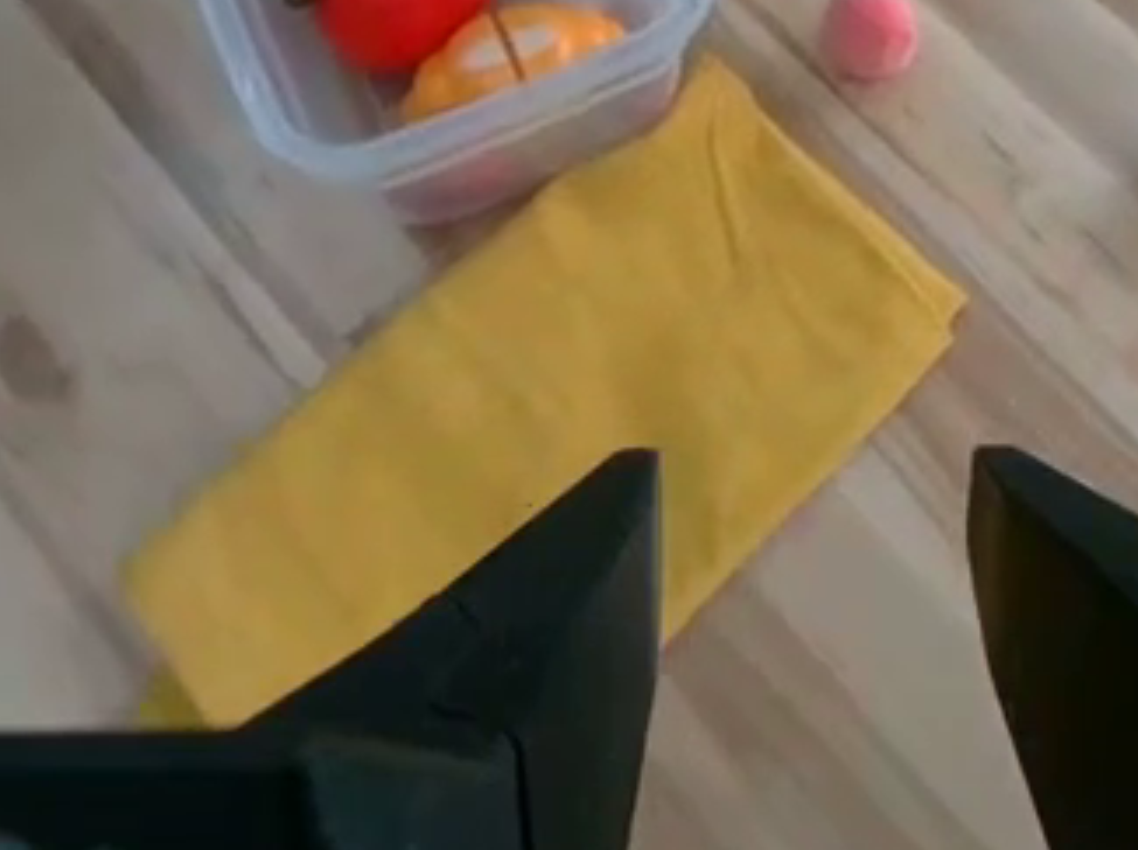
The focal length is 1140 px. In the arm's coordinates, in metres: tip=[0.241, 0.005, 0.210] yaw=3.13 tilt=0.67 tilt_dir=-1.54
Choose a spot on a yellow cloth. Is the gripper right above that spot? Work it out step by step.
Yellow cloth: at (561, 411)
Spot straight below the gripper: (787, 605)
Gap right in the image ≈ -0.065 m
Gap up in the image ≈ 0.053 m
Image right, in the arm's axes = (cos(yaw), sin(yaw)) = (cos(3.13), sin(3.13)) = (-1.000, 0.012)
Image up, in the arm's axes = (-sin(yaw), cos(yaw)) = (-0.012, -1.000)
Move = gap right · image right + gap up · image up = -0.065 · (-1.000, 0.012) + 0.053 · (-0.012, -1.000) = (0.064, -0.054) m
Goal = tip + move = (0.241, 0.005) + (0.064, -0.054) = (0.305, -0.049) m
Distance to move = √(0.064² + (-0.054)²) = 0.084 m
Lined up (within 0.02 m)? 0.084 ≥ 0.02, so no
